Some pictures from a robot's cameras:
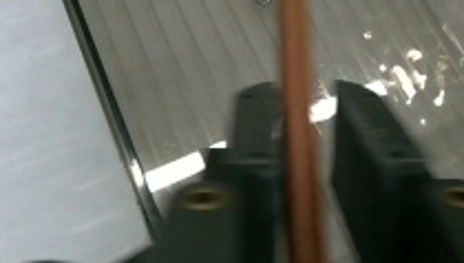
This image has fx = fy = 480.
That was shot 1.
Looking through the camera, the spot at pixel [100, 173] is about 0.177 m away.
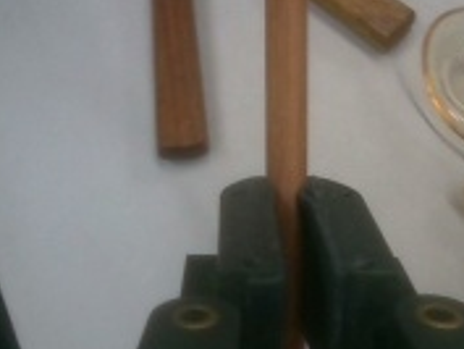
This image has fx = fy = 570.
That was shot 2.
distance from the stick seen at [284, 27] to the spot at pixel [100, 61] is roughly 0.129 m
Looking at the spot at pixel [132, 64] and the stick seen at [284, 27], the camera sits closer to the stick seen at [284, 27].
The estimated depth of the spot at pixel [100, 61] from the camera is 0.204 m.
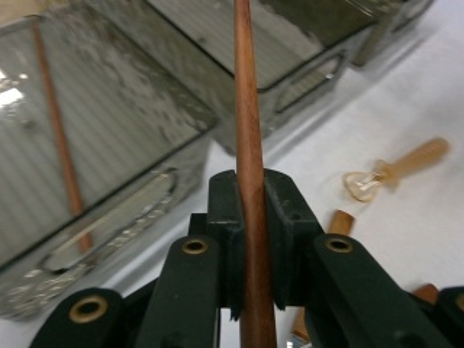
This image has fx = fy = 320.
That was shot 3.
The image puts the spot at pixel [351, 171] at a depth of 0.273 m.
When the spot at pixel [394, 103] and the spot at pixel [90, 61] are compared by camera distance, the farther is the spot at pixel [394, 103].
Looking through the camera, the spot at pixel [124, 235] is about 0.193 m away.
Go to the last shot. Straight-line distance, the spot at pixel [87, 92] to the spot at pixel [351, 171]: 0.239 m.
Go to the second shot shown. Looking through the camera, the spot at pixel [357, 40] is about 0.190 m away.
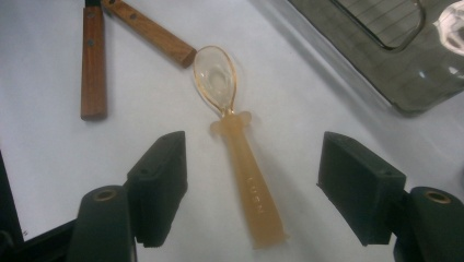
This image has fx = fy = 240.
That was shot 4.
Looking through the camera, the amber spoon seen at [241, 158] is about 0.139 m away.
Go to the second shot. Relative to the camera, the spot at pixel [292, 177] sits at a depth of 0.087 m.
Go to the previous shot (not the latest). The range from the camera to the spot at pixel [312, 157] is 0.275 m.
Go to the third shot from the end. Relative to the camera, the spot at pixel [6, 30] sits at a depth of 0.216 m.
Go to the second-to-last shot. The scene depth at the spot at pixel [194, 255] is 0.068 m.
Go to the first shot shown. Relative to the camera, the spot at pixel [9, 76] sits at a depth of 0.185 m.
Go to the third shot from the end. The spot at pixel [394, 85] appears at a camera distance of 0.183 m.
